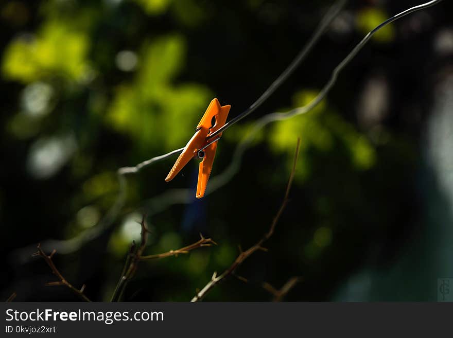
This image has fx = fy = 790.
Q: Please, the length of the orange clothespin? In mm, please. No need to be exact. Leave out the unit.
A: 71
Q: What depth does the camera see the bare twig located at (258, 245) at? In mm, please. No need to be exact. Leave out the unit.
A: 624
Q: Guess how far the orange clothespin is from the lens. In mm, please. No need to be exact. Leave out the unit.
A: 570
